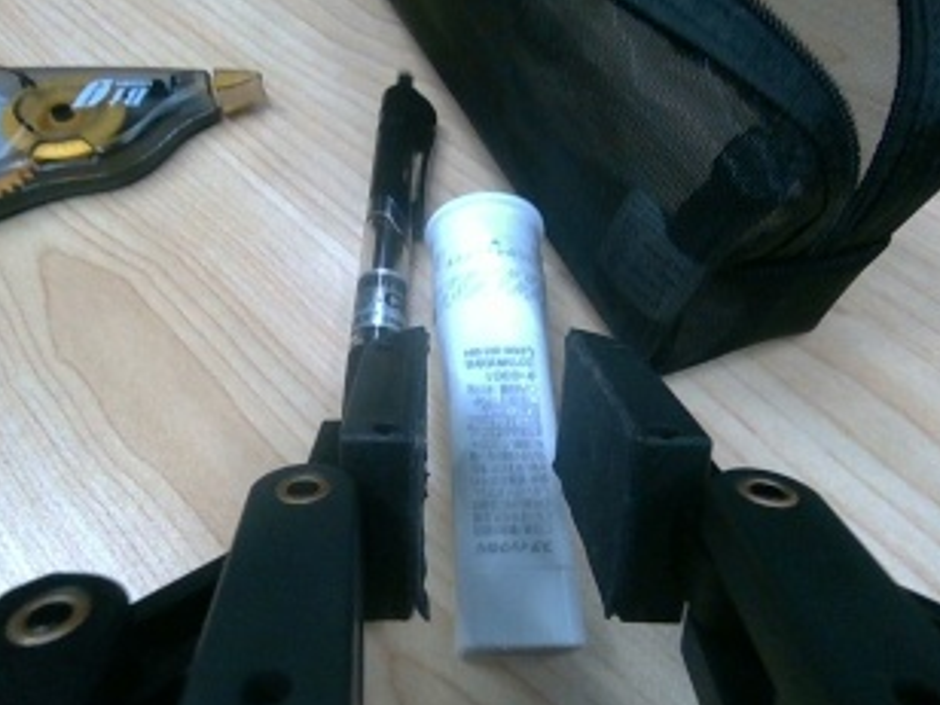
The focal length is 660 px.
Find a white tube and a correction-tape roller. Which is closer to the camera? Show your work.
White tube: pixel (495, 434), depth ≈ 9.9 cm
Correction-tape roller: pixel (13, 126), depth ≈ 16.8 cm
Depths: 9.9 < 16.8
Closer: white tube
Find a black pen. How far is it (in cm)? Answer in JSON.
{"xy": [392, 221], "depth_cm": 15.7}
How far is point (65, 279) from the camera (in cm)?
16.0
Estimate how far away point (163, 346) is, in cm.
15.0
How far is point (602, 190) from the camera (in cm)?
12.6
